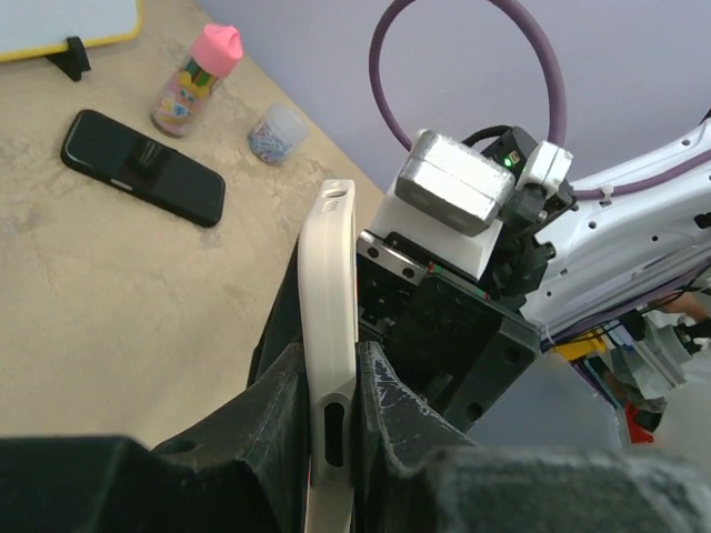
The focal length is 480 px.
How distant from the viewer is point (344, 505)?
0.372ft

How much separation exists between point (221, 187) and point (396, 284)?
333 millimetres

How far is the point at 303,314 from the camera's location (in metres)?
0.110

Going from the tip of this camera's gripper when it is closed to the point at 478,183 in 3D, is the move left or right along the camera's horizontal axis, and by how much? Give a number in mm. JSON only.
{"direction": "right", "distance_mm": 54}

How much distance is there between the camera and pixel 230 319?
44.7 cm

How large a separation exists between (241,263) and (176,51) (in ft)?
1.028

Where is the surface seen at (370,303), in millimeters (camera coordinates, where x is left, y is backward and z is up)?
(-8, -254, -20)

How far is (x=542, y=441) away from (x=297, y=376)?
70.4 cm

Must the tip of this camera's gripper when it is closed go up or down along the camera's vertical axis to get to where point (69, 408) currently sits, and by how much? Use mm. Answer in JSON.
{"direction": "down", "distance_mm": 68}

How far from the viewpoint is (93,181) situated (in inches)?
16.70

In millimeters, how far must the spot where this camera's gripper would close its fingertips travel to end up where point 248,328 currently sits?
324

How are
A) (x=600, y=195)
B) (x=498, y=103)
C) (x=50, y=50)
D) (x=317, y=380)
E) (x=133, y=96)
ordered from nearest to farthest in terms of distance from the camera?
1. (x=317, y=380)
2. (x=600, y=195)
3. (x=50, y=50)
4. (x=133, y=96)
5. (x=498, y=103)

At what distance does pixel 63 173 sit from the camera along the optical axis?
40.7 cm

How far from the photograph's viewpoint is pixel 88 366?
0.340 m

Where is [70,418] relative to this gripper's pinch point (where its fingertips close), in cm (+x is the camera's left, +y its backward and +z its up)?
(18.3, -16.7, -7.4)

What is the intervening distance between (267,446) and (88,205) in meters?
0.408

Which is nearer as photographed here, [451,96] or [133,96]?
[133,96]

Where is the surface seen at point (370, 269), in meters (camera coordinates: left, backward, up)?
(-0.008, -0.240, -0.001)

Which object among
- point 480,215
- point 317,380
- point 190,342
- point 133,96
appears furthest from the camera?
point 133,96

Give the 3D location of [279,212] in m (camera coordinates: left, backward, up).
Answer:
(0.092, -0.580, 0.065)

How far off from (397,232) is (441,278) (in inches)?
1.24

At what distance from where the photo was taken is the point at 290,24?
71.7 cm

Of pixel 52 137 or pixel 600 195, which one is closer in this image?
pixel 600 195

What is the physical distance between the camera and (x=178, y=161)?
0.491 metres

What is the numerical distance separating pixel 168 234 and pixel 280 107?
0.241m

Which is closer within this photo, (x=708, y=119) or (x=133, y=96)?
(x=708, y=119)

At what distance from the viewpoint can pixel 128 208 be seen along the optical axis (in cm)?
43.3
